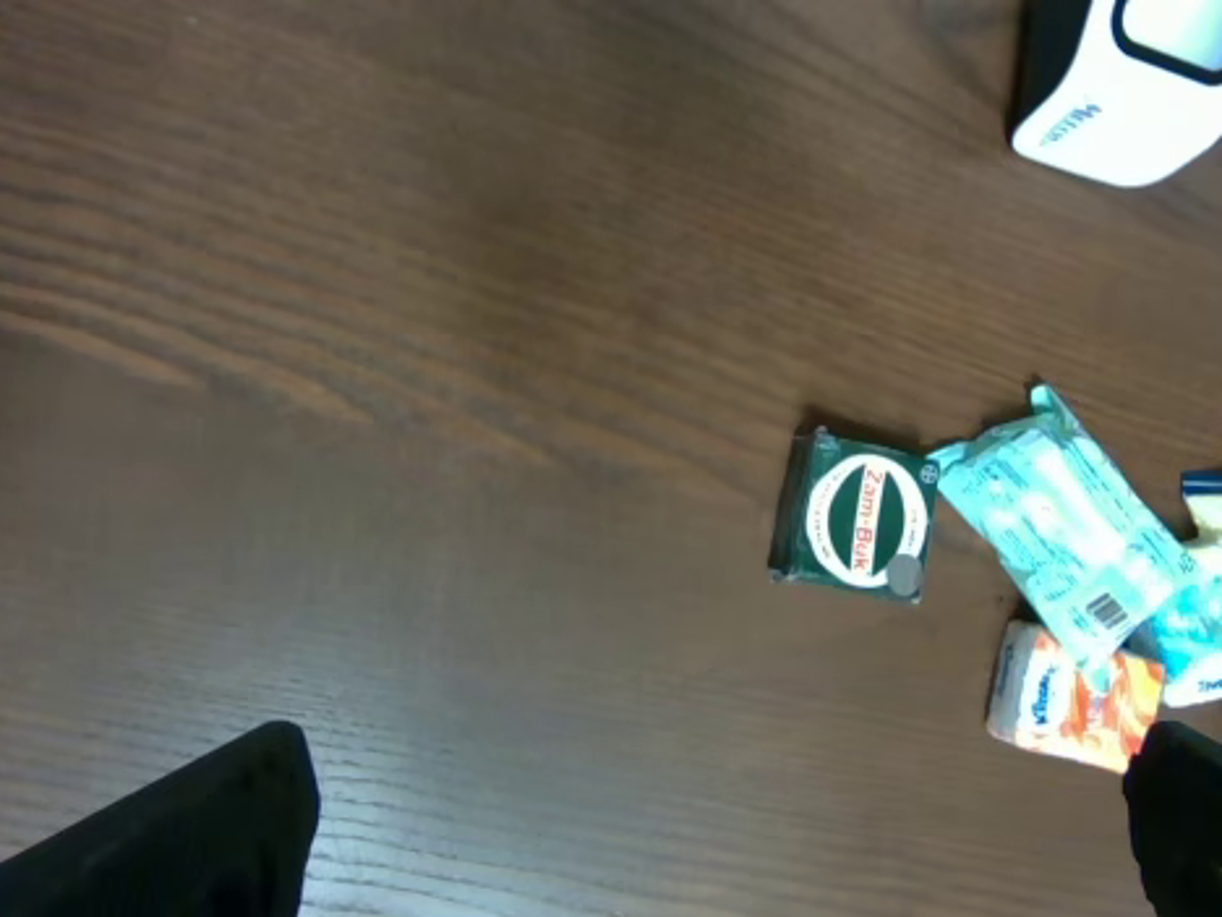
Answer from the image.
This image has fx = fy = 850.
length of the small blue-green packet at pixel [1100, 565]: 10.8 cm.
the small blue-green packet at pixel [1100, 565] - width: 6.5 cm.
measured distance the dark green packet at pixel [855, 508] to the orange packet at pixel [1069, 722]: 14.1 cm.
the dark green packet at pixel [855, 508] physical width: 6.5 cm.
